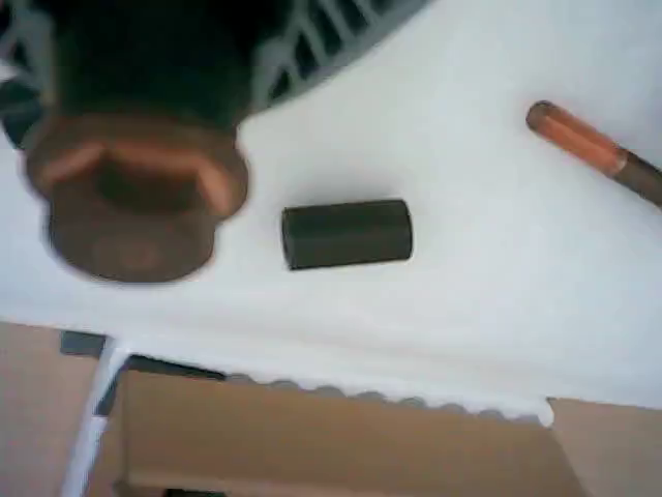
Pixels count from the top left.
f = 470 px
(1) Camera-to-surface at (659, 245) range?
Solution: Around 26.7 cm.
